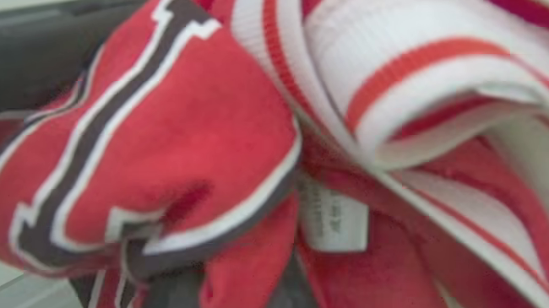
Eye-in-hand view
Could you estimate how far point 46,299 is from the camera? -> 28.8 in
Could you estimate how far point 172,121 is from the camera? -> 2.9 in
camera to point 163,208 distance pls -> 2.8 in
